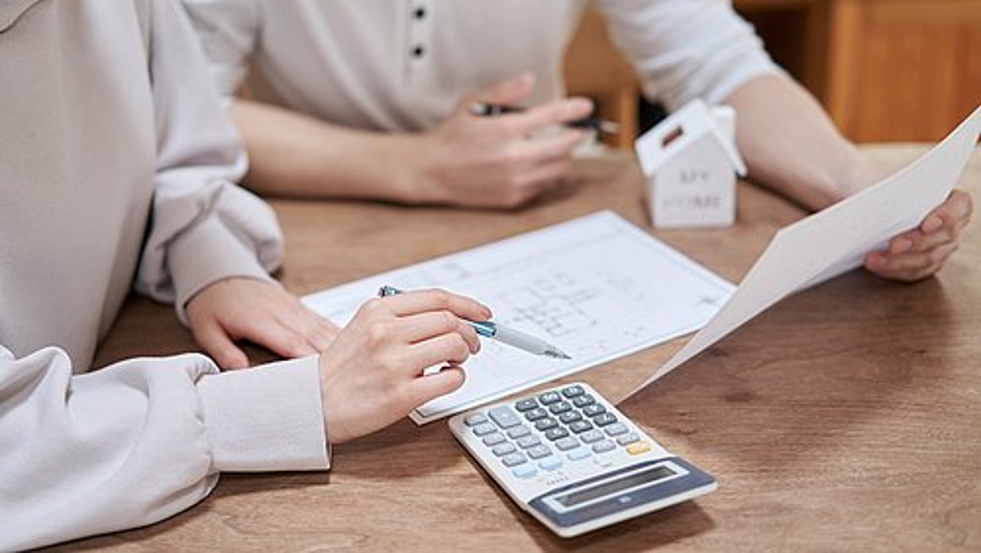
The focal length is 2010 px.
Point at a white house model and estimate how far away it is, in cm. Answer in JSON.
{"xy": [691, 167], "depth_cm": 146.5}
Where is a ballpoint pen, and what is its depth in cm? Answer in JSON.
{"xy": [503, 334], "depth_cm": 120.7}
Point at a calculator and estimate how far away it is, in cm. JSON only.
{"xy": [575, 459], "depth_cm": 112.4}
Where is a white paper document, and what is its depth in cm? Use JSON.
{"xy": [556, 299], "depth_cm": 135.2}
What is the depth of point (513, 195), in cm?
151.7
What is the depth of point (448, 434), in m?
1.19
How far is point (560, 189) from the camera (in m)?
1.57
